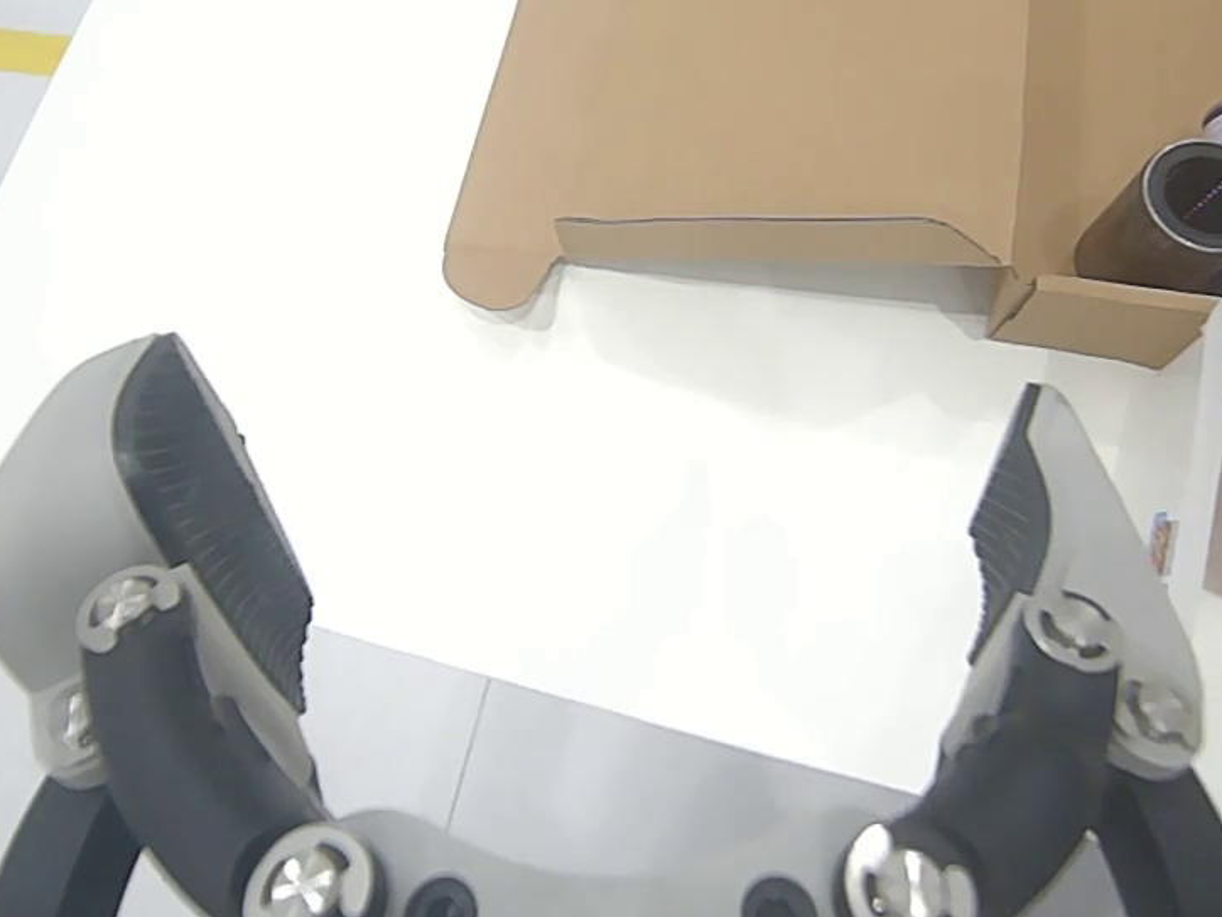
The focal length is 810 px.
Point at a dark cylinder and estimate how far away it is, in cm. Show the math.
Position in the image: (1192, 208)
Edge pixels: (1129, 182), (1217, 271)
Apparent size = √((1217 − 1129)² + (271 − 182)²) = 125 px
Actual size ≈ 4.7 cm
Depth = focal length × actual size / apparent size = 810 × 4.7 / 125 = 30.5 cm
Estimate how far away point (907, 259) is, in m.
0.32
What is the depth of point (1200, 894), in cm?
6.9
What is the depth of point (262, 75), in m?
0.48
